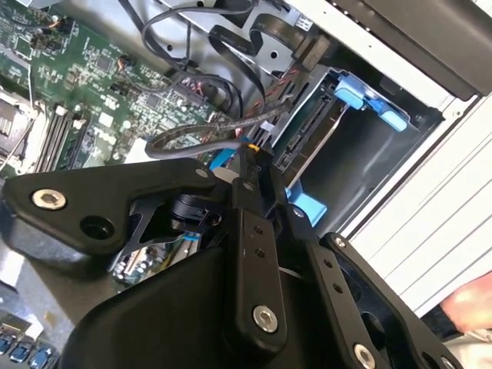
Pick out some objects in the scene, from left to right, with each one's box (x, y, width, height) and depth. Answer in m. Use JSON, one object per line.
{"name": "green motherboard", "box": [0, 0, 218, 171], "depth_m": 0.322}
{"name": "black ribbon cable", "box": [208, 14, 98, 96], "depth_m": 0.178}

